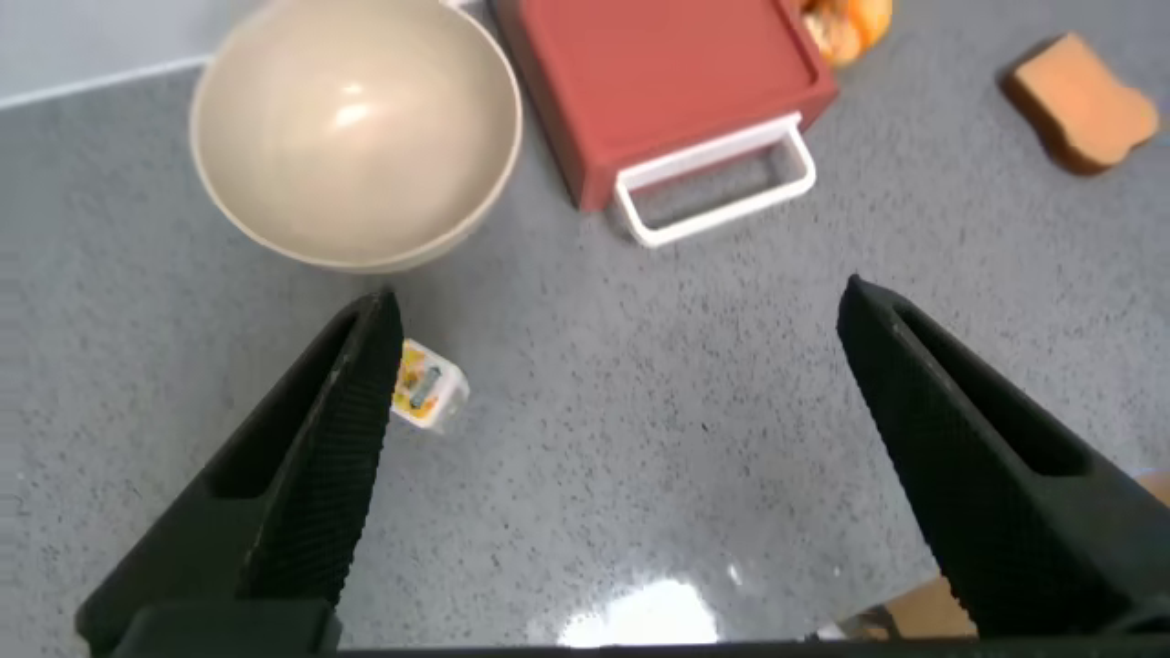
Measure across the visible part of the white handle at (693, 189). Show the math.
Physical size ≈ 15.2 cm
Endpoints: (621, 214), (809, 151)
Size in pixels = √((809 − 621)² + (214 − 151)²) = 198 px
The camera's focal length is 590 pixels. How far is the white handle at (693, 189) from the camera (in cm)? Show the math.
Distance = focal length × physical size ÷ size in pixels = 590 × 15.2 ÷ 198 = 45.3 cm
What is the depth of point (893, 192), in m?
0.490
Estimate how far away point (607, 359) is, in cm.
43.9
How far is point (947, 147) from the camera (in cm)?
50.5
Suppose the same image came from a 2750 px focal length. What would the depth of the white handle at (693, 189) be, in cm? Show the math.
Distance = focal length × physical size ÷ size in pixels = 2750 × 15.2 ÷ 198 = 211.1 cm
